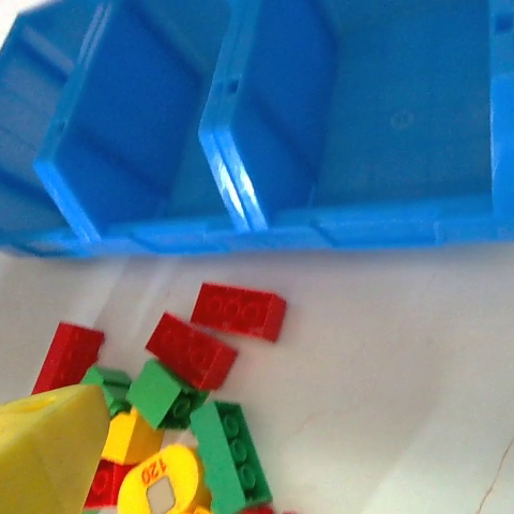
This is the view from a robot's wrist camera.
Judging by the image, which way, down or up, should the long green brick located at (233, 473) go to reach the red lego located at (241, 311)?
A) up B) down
A
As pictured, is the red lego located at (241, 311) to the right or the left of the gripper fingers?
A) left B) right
A
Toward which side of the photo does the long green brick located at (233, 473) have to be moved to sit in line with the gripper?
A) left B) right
B
